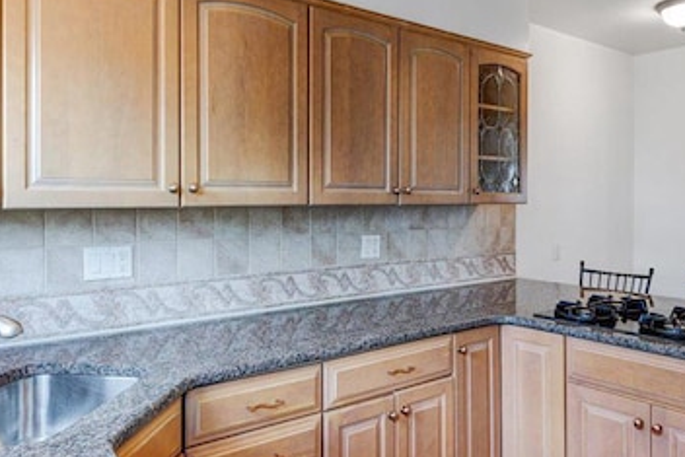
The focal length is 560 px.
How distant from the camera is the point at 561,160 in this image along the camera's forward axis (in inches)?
143

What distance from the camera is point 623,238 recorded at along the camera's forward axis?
13.7 feet

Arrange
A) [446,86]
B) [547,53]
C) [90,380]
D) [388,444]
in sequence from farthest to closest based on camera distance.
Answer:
1. [547,53]
2. [446,86]
3. [388,444]
4. [90,380]

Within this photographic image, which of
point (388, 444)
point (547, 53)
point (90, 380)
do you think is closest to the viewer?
point (90, 380)

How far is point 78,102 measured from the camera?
152 cm

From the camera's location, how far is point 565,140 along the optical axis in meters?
3.68

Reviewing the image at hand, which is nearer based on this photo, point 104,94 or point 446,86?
point 104,94

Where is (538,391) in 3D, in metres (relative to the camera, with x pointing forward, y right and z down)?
(2.22, 0.76, 0.63)

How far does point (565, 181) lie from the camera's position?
3673 mm

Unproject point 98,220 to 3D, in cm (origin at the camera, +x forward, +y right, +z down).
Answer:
(188, -82, -3)

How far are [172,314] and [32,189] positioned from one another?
716mm

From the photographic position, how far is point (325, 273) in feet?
7.98

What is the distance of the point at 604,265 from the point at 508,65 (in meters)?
1.97

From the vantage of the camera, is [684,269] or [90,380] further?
[684,269]

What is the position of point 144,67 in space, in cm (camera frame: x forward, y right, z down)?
(162, -58, -47)

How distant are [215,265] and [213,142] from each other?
55cm

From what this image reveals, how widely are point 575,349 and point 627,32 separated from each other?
2530 mm

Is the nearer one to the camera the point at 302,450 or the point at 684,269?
the point at 302,450

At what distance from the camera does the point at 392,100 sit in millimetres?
2208

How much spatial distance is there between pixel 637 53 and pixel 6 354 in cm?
439

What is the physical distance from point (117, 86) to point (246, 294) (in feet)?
3.08

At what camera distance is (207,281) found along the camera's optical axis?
210 cm

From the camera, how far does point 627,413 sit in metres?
1.96
